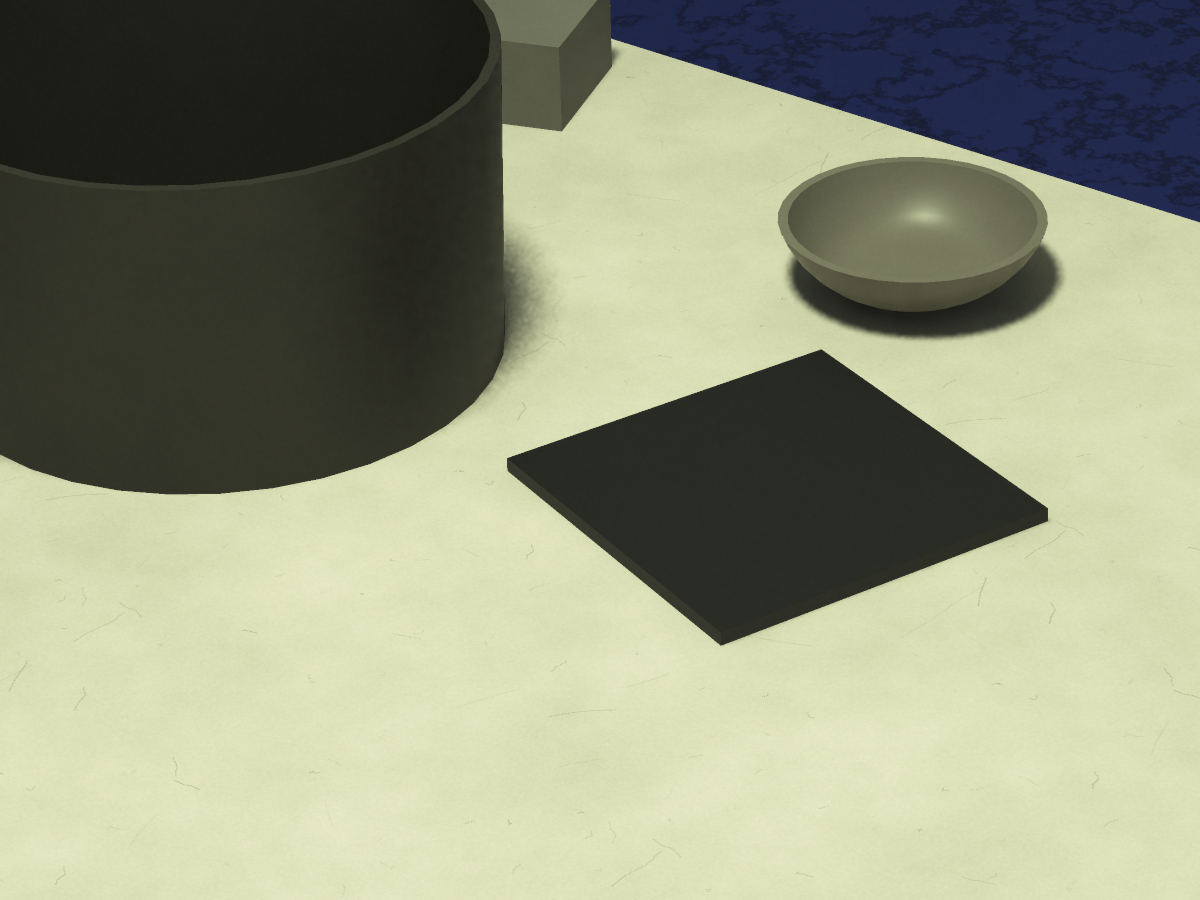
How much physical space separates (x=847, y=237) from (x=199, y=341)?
0.23 metres

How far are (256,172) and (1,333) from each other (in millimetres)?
157

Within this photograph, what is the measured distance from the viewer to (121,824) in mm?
991

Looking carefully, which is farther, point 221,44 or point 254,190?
point 221,44

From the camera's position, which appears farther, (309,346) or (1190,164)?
(1190,164)

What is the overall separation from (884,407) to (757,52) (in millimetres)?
2208

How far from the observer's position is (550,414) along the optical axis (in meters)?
1.15

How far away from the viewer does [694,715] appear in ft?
3.36

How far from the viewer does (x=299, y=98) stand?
1.24 meters

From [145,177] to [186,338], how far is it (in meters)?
0.16

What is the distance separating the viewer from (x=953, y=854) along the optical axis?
0.97 meters

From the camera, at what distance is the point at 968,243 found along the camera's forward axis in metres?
1.22

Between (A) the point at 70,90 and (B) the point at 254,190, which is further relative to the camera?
(A) the point at 70,90

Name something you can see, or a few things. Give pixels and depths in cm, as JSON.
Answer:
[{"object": "bowl", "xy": [912, 231], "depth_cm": 123.2}]

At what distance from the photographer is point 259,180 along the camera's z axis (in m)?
1.07

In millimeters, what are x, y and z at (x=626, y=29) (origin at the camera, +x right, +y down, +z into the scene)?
(22, -347, 3374)

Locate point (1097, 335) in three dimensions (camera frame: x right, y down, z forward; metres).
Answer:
(0.144, -0.033, 1.184)

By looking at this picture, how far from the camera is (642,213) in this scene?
1257 mm
